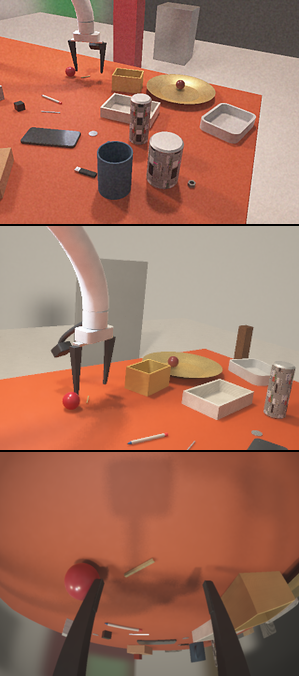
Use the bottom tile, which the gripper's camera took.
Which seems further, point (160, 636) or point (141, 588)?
point (160, 636)

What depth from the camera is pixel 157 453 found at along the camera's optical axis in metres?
0.060

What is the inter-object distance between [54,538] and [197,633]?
1.211 ft

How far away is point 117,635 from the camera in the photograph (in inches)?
14.75

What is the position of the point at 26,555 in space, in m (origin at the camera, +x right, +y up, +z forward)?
(-0.176, 0.010, 0.124)

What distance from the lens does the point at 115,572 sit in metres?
0.140

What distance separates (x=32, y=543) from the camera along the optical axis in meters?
0.110

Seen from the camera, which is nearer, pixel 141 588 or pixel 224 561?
pixel 224 561

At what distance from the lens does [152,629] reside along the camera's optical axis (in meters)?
0.297

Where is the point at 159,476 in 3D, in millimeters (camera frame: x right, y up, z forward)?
(6, 58, 71)

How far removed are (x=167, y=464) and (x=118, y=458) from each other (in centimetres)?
3.2

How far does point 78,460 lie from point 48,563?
0.133 metres

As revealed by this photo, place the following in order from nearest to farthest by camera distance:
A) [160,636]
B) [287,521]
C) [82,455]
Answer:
[82,455] < [287,521] < [160,636]

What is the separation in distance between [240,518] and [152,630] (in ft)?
1.042

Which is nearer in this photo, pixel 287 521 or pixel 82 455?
pixel 82 455

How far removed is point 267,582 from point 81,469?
9.59 inches

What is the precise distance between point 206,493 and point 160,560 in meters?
0.074

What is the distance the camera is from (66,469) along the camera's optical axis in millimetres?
63

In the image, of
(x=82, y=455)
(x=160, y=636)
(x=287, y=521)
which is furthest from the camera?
(x=160, y=636)

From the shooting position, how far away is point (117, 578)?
14.9 cm

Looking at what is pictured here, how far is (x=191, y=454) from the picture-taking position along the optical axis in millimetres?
58

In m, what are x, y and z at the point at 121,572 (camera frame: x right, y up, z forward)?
(-0.031, -0.010, 0.141)

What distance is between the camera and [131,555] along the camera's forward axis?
123 millimetres
